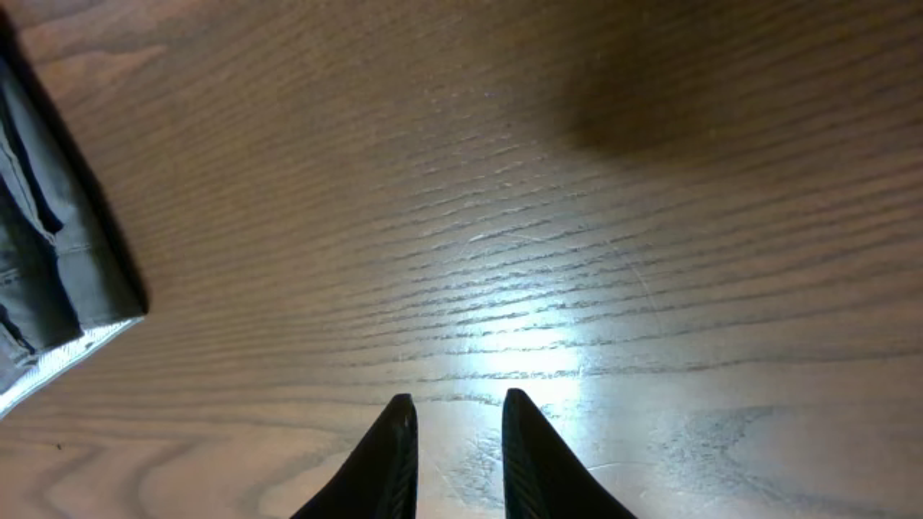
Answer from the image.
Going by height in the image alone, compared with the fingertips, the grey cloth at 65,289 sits higher.
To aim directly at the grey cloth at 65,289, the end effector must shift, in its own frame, down.
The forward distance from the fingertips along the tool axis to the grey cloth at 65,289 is 13.2 centimetres.
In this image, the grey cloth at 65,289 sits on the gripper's left.
